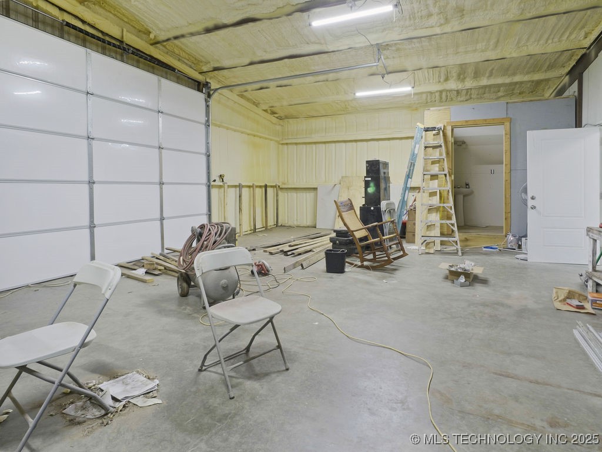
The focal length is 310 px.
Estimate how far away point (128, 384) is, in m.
1.780
